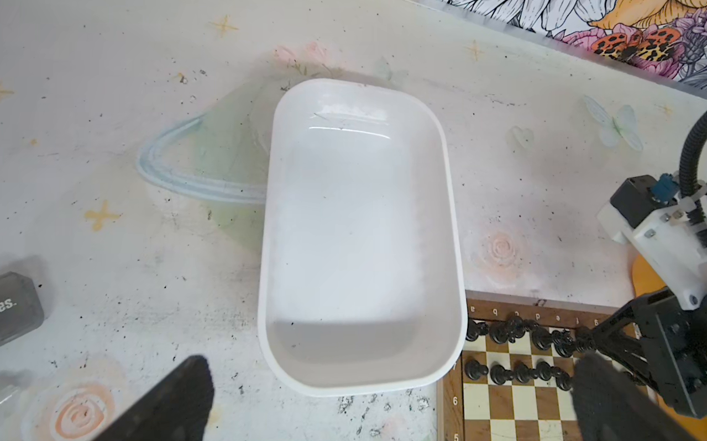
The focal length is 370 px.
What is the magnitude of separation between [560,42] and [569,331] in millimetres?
456

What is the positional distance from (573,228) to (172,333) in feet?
1.448

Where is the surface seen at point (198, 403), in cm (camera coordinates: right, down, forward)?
(-3.6, 4.0, 10.0)

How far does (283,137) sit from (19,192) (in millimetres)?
204

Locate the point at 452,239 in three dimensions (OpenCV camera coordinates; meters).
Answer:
(0.089, 0.014, 0.327)

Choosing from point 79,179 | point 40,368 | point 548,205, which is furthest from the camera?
point 548,205

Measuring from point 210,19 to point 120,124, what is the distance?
0.476 feet

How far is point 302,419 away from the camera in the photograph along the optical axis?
0.327 m

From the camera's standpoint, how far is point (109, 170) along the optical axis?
0.343m

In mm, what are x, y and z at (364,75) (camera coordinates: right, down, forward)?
(14, -166, 436)

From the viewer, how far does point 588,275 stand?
43.3 centimetres

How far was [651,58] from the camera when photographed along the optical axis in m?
0.591

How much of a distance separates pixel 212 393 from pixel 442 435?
28.4 centimetres

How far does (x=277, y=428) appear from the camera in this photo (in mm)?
321

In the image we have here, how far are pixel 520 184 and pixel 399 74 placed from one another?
0.201 meters

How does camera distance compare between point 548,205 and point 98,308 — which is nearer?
point 98,308

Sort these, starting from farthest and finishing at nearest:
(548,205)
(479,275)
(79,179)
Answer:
1. (548,205)
2. (479,275)
3. (79,179)

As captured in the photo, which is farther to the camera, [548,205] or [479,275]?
[548,205]

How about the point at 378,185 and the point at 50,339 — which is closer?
the point at 50,339

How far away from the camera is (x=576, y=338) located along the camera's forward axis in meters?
0.387

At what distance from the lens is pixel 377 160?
1.318 ft

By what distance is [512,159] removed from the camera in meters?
0.455

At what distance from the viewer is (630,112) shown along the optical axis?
543mm
